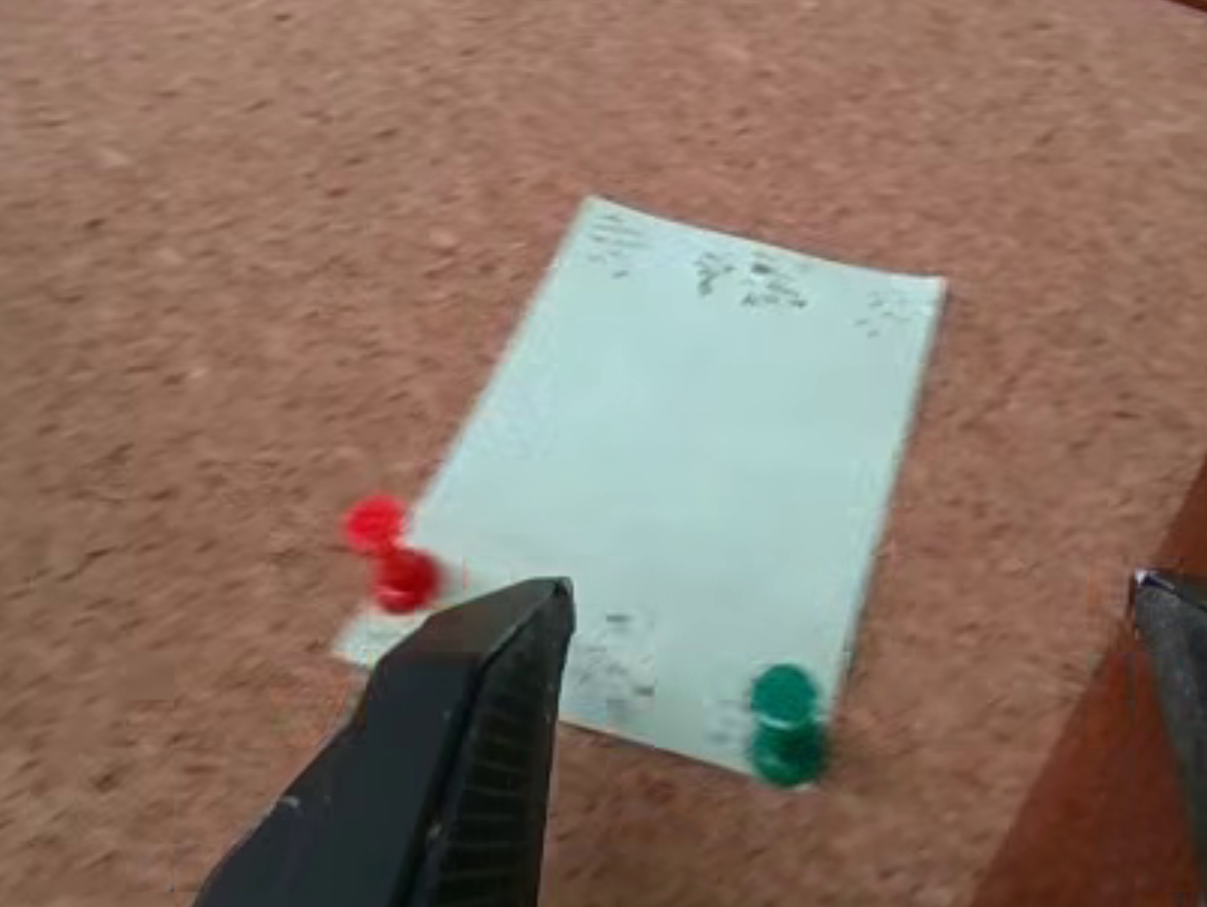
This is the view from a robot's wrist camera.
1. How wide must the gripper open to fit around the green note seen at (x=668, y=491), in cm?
Maybe 5.1 centimetres.
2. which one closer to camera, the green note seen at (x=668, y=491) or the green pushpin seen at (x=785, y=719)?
It's the green pushpin.
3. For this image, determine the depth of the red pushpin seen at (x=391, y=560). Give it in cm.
I'd estimate 12.2 centimetres.
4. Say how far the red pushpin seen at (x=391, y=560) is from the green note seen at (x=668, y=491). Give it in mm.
approx 32 millimetres
